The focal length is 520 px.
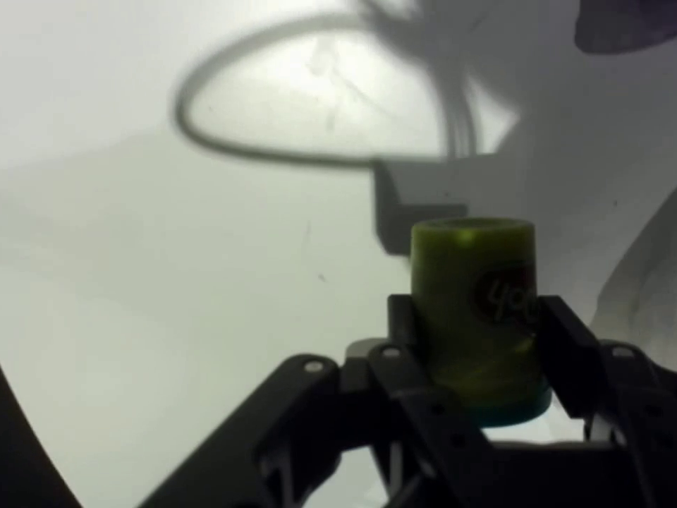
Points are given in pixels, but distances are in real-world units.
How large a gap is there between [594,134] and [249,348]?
18.0 cm

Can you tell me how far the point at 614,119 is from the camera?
187 millimetres

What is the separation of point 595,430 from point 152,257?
0.639 feet

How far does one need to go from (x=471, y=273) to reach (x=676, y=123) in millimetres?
110

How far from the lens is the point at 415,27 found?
0.18m

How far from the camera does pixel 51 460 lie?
31.0cm

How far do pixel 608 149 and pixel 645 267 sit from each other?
0.06 metres

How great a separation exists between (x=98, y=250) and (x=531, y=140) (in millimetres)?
193

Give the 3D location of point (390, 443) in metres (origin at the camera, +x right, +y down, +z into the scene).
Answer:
(0.011, 0.041, 0.111)

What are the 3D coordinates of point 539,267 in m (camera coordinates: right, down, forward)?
(0.087, 0.006, 0.217)

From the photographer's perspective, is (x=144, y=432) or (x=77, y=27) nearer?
(x=77, y=27)

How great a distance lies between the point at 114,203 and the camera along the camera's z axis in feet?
0.76

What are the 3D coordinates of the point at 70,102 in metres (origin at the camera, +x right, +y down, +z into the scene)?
(-0.105, -0.060, 0.215)

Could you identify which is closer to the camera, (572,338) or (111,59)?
(572,338)

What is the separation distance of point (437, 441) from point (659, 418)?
0.04m

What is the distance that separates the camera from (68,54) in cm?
20.6

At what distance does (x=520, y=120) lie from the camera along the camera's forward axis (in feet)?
0.63

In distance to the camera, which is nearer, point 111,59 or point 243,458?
point 243,458

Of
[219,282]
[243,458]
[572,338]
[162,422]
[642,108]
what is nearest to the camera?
[243,458]

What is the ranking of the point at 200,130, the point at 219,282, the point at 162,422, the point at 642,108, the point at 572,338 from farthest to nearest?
the point at 162,422 → the point at 219,282 → the point at 200,130 → the point at 642,108 → the point at 572,338

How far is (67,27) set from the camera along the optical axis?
0.662ft

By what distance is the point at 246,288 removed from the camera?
0.792 ft

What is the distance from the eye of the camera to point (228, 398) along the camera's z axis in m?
0.27
